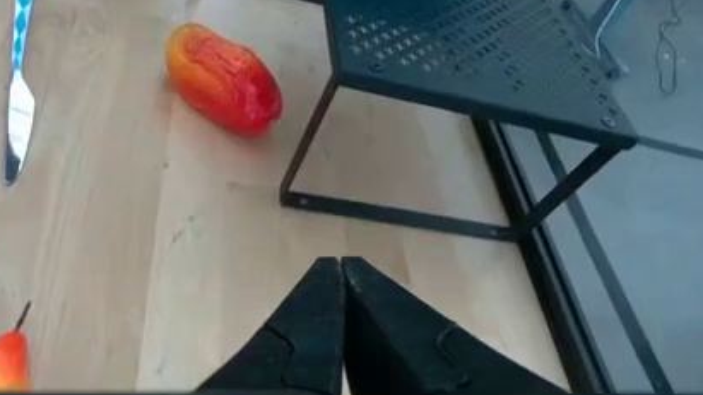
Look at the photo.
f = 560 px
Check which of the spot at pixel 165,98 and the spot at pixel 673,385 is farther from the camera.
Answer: Between the spot at pixel 673,385 and the spot at pixel 165,98, the one that lies farther from the camera is the spot at pixel 673,385.
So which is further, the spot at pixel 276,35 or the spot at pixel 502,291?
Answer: Of the pair the spot at pixel 276,35 and the spot at pixel 502,291, the one farther out is the spot at pixel 276,35.
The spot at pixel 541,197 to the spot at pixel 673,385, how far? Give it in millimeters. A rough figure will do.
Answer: The estimated distance from the spot at pixel 673,385 to the spot at pixel 541,197 is 1501 mm.
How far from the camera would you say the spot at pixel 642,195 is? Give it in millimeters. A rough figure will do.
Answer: The range from the camera to the spot at pixel 642,195 is 2277 mm.
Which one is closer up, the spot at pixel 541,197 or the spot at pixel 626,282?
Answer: Between the spot at pixel 541,197 and the spot at pixel 626,282, the lens is nearest to the spot at pixel 541,197.
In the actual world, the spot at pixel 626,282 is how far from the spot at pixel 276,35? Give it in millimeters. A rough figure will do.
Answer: The spot at pixel 276,35 lies at a distance from the spot at pixel 626,282 of about 1727 mm.
